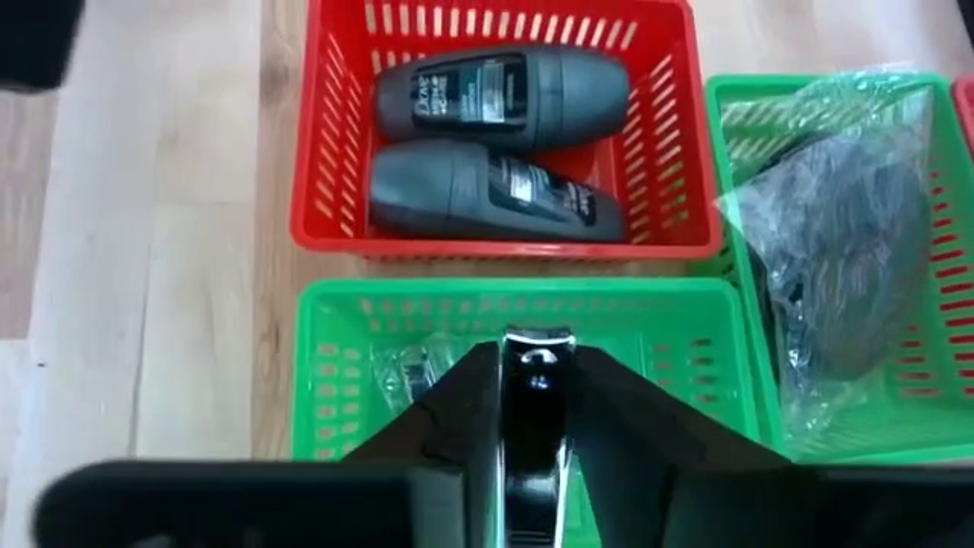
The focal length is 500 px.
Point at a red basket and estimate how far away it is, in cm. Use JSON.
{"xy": [647, 165], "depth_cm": 22.1}
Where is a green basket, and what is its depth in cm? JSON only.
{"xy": [910, 425], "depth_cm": 19.7}
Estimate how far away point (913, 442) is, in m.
0.177
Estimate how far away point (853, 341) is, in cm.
17.3
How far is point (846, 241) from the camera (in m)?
0.162
